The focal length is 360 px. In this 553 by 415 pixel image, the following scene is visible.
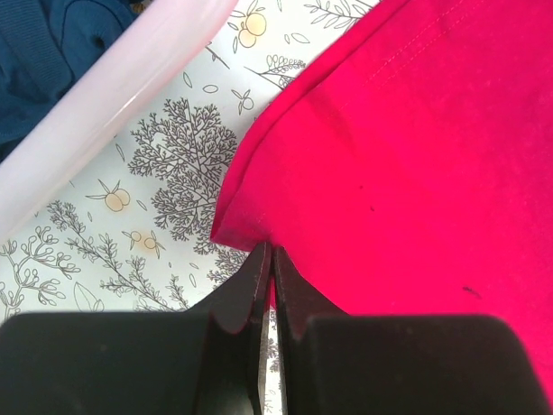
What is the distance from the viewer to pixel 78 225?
0.20 metres

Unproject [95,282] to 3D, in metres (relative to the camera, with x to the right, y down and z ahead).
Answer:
(-0.111, 0.046, 0.213)

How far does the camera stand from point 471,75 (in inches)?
6.74

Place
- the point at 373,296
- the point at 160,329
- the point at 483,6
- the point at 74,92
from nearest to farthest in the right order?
the point at 160,329 → the point at 74,92 → the point at 483,6 → the point at 373,296

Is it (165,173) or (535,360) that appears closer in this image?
(165,173)

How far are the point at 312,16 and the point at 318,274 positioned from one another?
134 mm

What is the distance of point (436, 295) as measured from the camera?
208 mm

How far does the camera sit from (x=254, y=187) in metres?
0.19

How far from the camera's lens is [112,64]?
0.08m

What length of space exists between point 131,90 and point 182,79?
10.6 cm

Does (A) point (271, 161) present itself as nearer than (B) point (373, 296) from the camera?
Yes

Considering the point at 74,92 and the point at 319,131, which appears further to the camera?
the point at 319,131

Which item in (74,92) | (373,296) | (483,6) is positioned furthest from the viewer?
(373,296)

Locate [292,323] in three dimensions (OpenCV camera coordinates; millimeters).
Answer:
(3, 23, 71)

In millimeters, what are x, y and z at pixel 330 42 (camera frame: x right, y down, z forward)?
(26, -79, 169)

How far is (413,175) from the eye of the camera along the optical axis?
187 mm

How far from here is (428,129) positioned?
7.07 inches

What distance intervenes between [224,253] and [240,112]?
79mm

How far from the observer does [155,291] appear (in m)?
0.21

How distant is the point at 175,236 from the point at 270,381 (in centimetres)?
11.1

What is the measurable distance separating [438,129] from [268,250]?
0.11 metres

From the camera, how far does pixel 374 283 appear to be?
0.21 metres
